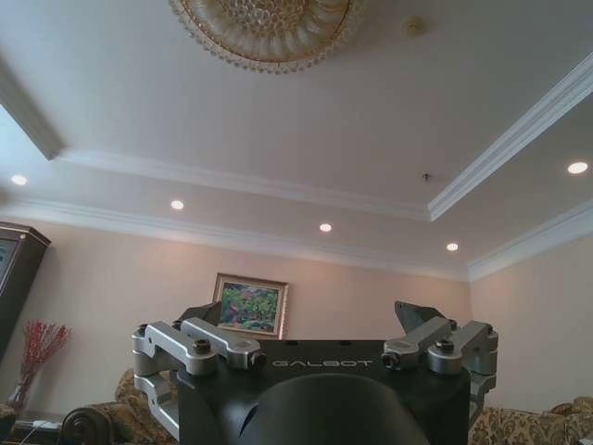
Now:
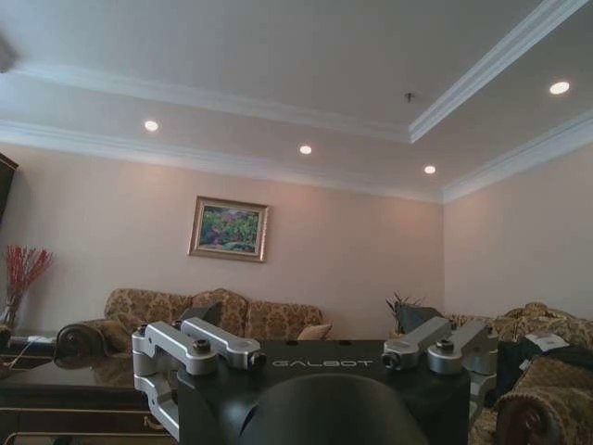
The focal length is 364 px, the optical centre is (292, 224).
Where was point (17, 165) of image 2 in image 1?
[49, 241]
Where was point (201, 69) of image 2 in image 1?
[226, 154]
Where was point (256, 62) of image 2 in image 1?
[277, 148]
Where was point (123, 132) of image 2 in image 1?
[151, 210]
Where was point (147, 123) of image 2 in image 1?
[173, 203]
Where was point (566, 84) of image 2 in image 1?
[584, 164]
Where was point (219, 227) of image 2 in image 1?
[237, 305]
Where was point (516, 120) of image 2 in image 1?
[537, 199]
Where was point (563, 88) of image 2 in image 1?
[582, 168]
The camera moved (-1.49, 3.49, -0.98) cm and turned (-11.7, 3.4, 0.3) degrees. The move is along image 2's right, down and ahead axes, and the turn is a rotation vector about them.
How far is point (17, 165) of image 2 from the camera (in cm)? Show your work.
Same point in image 1: (49, 241)
Lens distortion: small
Corrected for the turn = (49, 241) rotated by (11.7, -3.4, -0.3) degrees = (13, 167)
Shift in x = 13 - 17 = -4 px, too small to triangulate
Depth by eye ≈ 345.6 cm
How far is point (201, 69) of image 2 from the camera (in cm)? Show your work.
Same point in image 1: (226, 154)
Lens distortion: small
Corrected for the turn = (226, 154) rotated by (11.7, -3.4, -0.3) degrees = (198, 71)
Shift in x = 198 - 201 = -3 px, too small to triangulate
Depth by eye ≈ 269.4 cm
